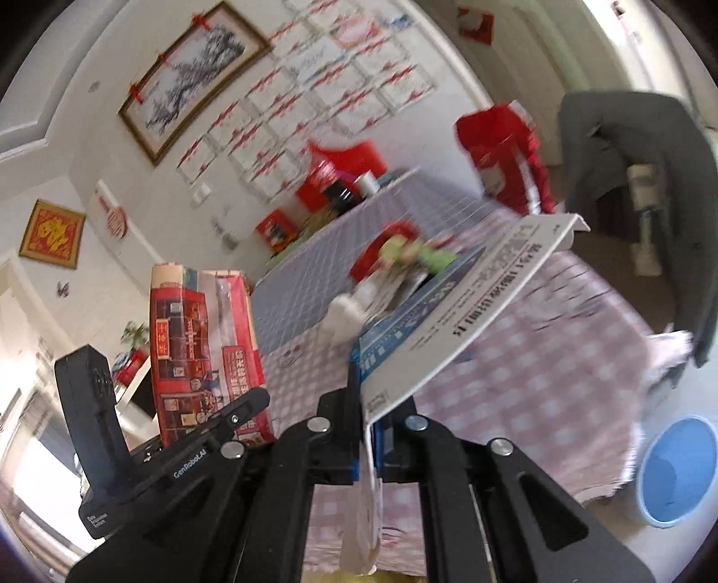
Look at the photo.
Checking: how far is the spot at pixel [439, 345] from my camera right now? Answer in a sentence. Answer: The distance between the lens and the spot at pixel [439, 345] is 82 mm.
Hey, which is nearer the camera, the spot at pixel [237, 154] or the spot at pixel [566, 406]? Answer in a sentence. Answer: In the comparison between the spot at pixel [237, 154] and the spot at pixel [566, 406], the closer to the camera is the spot at pixel [566, 406].
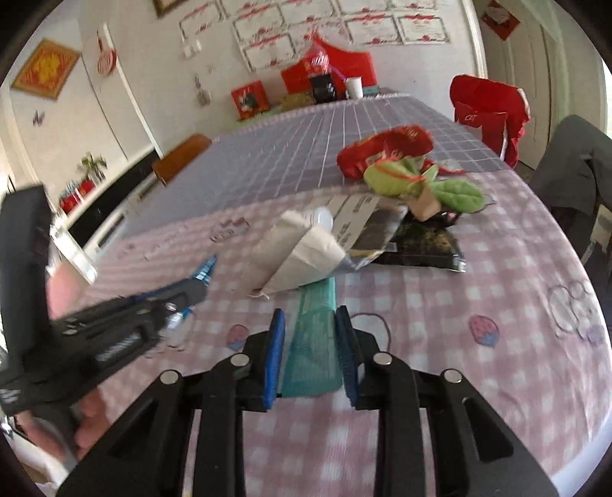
Checking: how far is the spot at pixel [320, 145] from my camera right now? Answer in a sentence. Answer: The distance between the lens and the spot at pixel [320, 145] is 438 mm.
Hey, which is nearer the camera, the spot at pixel [226, 164] or the spot at pixel [505, 248]? Answer in a sentence. Answer: In the comparison between the spot at pixel [226, 164] and the spot at pixel [505, 248], the closer to the camera is the spot at pixel [505, 248].
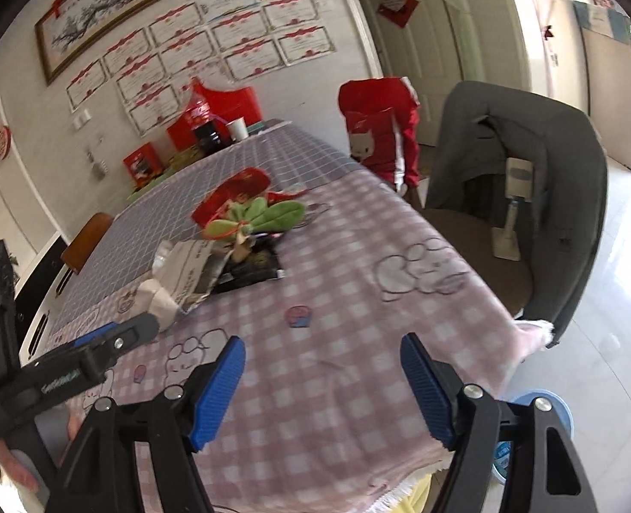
Checking: how far is the spot at pixel [481, 367] from my camera right now? Answer in a sentence. Answer: The distance between the lens and the spot at pixel [481, 367] is 131 mm.
Hey, which is nearer the camera, the spot at pixel [246, 319] or the spot at pixel [398, 389]? Answer in a sentence. Answer: In the comparison between the spot at pixel [246, 319] and the spot at pixel [398, 389], the closer to the camera is the spot at pixel [398, 389].
